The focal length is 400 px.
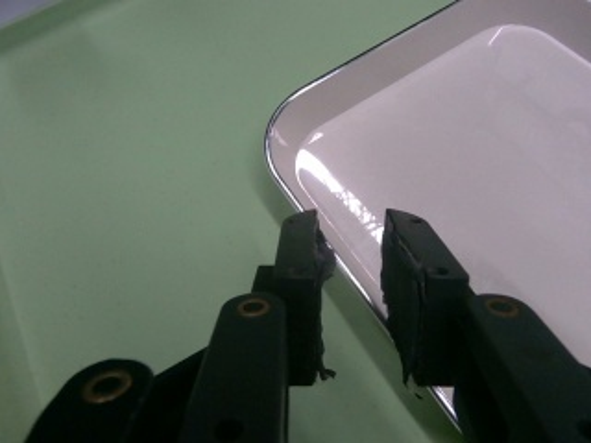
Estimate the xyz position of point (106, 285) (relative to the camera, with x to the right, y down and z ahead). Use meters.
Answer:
(-0.071, 0.024, 0.156)

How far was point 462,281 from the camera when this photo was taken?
0.072m

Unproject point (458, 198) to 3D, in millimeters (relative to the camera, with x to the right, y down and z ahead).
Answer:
(62, -9, 148)

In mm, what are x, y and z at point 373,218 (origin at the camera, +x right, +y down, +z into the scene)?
(30, -1, 150)

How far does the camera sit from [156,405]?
0.060 meters

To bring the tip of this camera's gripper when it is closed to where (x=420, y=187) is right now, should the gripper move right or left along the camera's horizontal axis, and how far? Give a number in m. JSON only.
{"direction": "right", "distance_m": 0.033}

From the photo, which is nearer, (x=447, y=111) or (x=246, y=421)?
(x=246, y=421)

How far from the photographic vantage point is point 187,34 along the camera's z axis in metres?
0.210

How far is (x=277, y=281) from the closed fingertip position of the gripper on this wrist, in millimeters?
39

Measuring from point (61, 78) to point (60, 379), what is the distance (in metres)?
0.148

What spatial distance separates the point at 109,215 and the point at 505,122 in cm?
16.7

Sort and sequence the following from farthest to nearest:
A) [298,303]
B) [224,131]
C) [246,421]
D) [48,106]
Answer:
[48,106] > [224,131] > [298,303] > [246,421]

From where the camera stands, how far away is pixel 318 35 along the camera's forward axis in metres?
0.196

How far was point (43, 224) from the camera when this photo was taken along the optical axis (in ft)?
0.564

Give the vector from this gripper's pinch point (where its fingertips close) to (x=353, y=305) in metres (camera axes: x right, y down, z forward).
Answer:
(0.005, 0.023, 0.026)

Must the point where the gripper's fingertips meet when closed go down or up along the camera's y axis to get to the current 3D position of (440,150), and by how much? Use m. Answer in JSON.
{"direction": "up", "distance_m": 0.035}

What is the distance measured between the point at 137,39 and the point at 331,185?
13.8 centimetres

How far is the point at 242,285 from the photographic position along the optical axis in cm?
14.8

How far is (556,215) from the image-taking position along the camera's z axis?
0.140m

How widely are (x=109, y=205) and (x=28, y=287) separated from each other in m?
0.043

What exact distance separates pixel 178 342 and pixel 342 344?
5.7 centimetres

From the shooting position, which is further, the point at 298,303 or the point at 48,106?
the point at 48,106

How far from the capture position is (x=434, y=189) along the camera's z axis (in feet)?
0.496

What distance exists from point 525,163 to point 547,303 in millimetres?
55

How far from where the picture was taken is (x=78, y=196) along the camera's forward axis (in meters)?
0.176

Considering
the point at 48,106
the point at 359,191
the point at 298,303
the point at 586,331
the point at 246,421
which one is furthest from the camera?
the point at 48,106

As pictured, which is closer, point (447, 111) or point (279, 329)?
point (279, 329)
